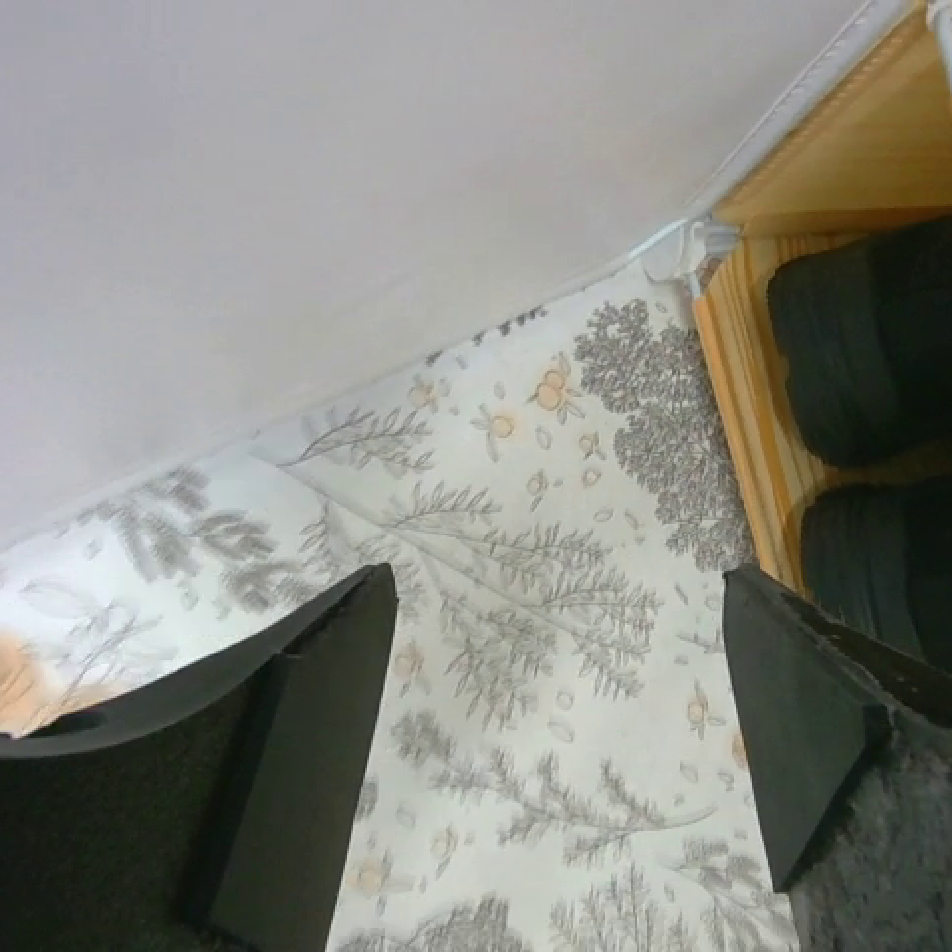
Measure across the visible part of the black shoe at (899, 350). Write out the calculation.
Real span ≈ 7.9 cm
Edges: (871, 238), (922, 442)
Apparent span = √((922 − 871)² + (442 − 238)²) = 210 px
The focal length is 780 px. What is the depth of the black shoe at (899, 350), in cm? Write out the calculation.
Distance from the camera = focal length × real span / apparent span = 780 × 7.9 / 210 = 29.3 cm
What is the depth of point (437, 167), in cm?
15.9
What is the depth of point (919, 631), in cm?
26.5
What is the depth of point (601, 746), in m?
0.29
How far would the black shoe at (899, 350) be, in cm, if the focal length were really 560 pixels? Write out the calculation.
Distance from the camera = focal length × real span / apparent span = 560 × 7.9 / 210 = 21.1 cm
